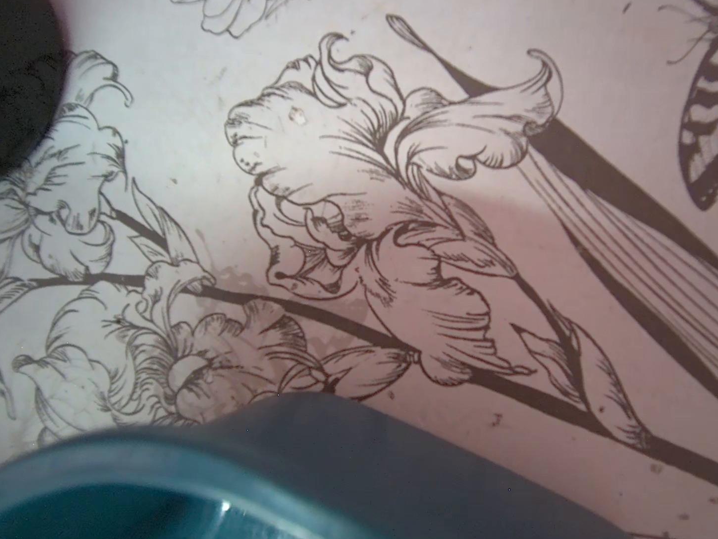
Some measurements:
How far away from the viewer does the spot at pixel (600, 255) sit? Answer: Roughly 9.1 centimetres.
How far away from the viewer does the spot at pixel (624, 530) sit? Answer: Roughly 8.6 centimetres.
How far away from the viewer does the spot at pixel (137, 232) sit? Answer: Roughly 13.0 centimetres.
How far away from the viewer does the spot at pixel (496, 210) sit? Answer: Roughly 9.9 centimetres.
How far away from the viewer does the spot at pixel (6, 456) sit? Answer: Roughly 13.7 centimetres.
